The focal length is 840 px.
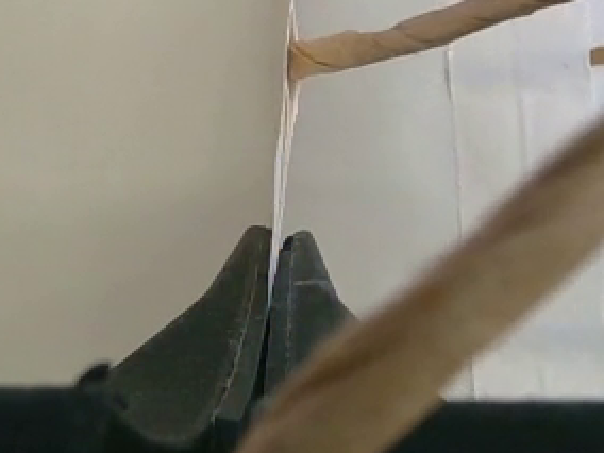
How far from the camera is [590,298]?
22.1cm

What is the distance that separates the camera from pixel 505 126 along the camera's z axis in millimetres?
227

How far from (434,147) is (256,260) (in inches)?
4.66

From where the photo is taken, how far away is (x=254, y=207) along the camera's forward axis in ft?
0.547

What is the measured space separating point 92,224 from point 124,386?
0.375 ft

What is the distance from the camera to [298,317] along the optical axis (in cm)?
10.2

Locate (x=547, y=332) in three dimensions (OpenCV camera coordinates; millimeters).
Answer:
(67, 29, 229)

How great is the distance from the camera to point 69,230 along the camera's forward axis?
19.4 centimetres

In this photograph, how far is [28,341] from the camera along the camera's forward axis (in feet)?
0.667

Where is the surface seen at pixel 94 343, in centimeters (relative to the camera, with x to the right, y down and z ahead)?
(-4.8, 2.7, 19.9)

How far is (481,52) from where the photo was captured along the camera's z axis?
22.5 cm

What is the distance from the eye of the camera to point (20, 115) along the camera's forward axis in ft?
0.630

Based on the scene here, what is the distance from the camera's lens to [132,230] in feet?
0.618

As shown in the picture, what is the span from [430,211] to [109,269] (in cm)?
9.4

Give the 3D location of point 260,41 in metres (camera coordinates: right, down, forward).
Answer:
(-0.008, -0.036, 0.162)
